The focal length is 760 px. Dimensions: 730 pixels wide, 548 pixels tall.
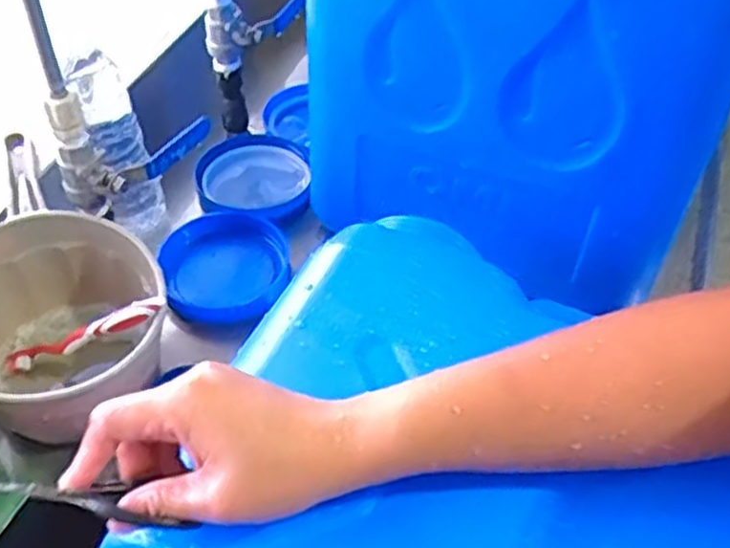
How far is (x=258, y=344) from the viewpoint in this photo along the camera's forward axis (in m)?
0.460

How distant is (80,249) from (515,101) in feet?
1.209

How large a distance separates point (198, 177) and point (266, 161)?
0.257 feet

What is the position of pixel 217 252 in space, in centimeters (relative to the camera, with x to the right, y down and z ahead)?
(-14.4, -2.1, 74.1)

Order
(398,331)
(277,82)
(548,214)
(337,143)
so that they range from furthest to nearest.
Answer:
(277,82)
(337,143)
(548,214)
(398,331)

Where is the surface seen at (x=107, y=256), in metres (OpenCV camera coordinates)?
(-0.216, -0.014, 0.633)

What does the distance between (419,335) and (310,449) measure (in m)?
0.130

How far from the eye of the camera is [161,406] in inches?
13.06

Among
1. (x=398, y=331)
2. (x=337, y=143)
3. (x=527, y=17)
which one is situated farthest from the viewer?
(x=337, y=143)

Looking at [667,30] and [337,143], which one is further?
[337,143]

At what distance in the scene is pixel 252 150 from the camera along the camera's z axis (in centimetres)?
80.9

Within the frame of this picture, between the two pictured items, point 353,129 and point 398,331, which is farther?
point 353,129

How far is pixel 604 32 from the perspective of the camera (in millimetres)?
496

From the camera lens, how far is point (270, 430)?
13.22 inches

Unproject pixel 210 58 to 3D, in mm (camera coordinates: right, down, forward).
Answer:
(-160, -221, 788)

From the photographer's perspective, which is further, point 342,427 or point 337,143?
point 337,143

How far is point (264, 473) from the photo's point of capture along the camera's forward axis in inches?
13.24

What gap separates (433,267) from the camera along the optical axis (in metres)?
0.493

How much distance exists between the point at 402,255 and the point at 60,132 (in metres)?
0.279

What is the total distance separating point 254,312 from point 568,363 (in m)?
0.375

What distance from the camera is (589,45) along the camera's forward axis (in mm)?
503

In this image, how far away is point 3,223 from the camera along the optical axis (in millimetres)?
598

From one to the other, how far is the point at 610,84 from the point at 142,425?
37.5 centimetres
